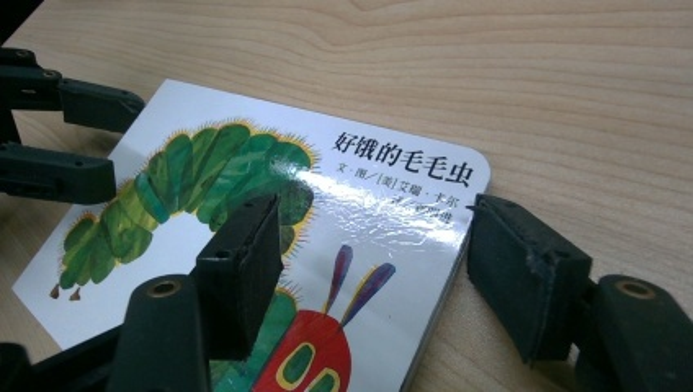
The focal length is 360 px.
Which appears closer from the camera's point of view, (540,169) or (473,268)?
(473,268)

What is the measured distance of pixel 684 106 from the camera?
105 mm

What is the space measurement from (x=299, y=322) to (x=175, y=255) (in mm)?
53

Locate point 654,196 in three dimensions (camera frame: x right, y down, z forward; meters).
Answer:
(0.086, 0.000, 0.098)

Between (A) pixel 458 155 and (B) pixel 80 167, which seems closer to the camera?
(A) pixel 458 155

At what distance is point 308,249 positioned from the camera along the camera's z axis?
0.117 meters

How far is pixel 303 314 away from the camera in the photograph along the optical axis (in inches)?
4.23

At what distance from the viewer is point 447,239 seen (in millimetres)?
88

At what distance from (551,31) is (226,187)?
0.139 meters

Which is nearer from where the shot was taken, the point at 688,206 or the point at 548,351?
the point at 548,351

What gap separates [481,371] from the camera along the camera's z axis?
0.095m

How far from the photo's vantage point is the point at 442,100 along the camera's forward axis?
0.139 meters

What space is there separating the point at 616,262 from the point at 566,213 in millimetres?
18

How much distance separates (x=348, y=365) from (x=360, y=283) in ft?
0.073

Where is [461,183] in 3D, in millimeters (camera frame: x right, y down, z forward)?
(36, -4, 110)

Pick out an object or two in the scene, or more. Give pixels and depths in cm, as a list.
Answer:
- cover [245,178]: 13.9 cm

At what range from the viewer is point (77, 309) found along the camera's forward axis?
0.463 feet

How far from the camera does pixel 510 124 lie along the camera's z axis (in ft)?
0.407
